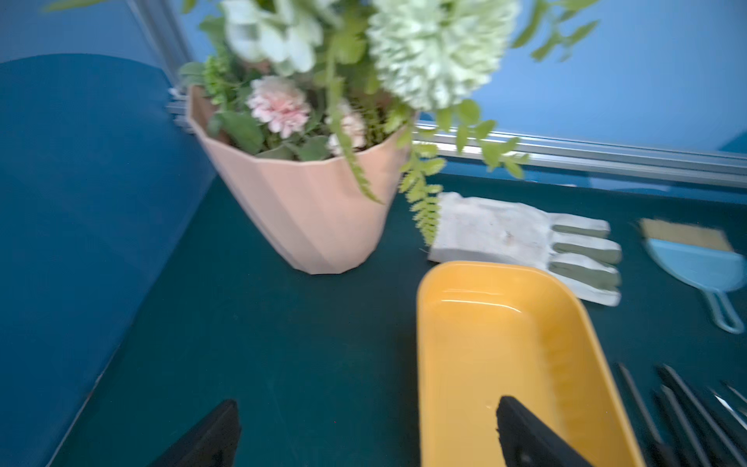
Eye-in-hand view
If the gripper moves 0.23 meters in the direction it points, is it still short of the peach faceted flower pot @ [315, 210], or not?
no
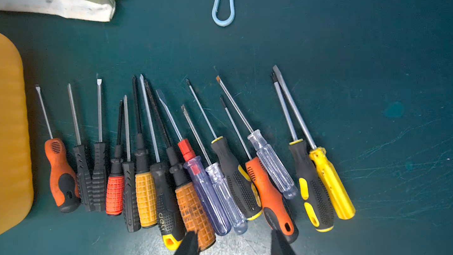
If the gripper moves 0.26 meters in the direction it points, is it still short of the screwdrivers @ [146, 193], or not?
no
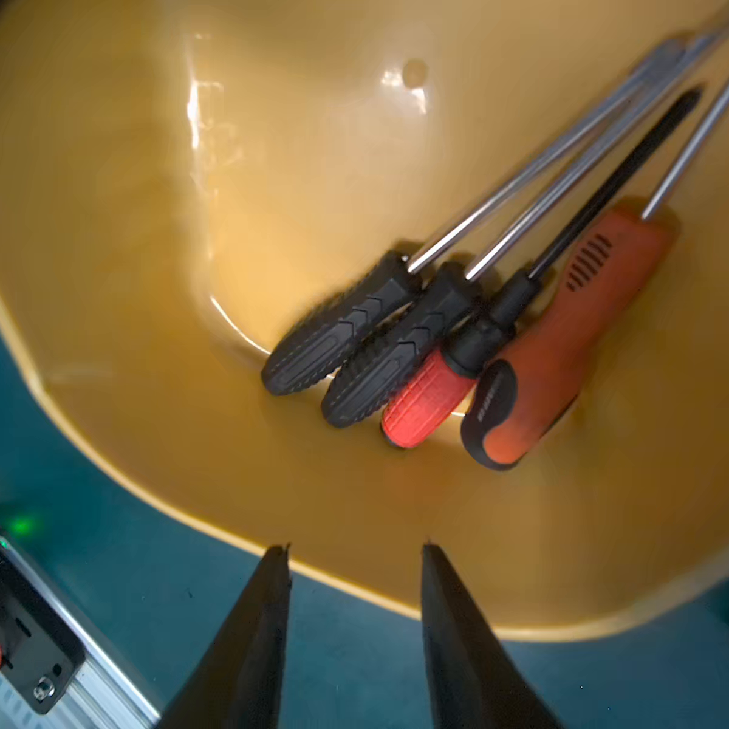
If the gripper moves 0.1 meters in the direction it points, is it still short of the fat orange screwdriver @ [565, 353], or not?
no
